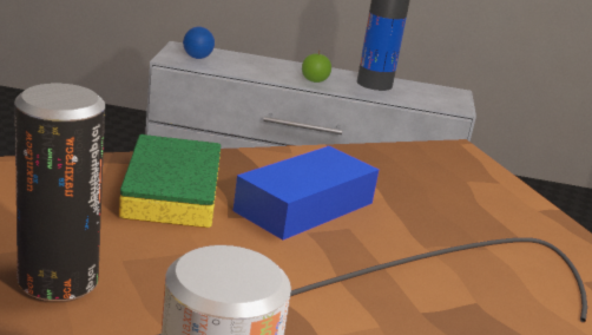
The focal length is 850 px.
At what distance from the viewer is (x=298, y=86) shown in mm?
1723

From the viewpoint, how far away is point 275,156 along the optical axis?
802 millimetres

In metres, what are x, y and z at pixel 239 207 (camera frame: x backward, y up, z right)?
(-0.683, -0.032, -0.045)

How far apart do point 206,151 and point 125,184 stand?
0.322 ft

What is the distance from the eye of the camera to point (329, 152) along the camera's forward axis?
2.440 ft

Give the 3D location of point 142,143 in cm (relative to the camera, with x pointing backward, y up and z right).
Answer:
(-72.4, 2.1, -13.2)

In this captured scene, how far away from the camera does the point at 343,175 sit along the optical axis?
70.5 centimetres

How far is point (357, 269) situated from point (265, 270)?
11.11 inches

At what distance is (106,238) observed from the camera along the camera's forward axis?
62.4 cm

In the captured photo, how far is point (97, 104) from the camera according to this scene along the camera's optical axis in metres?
0.506

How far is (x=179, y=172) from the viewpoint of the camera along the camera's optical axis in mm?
682

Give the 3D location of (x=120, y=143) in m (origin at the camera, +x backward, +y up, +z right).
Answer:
(-2.861, 0.082, -0.593)

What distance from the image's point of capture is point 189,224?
65.5cm

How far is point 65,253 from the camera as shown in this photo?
524mm
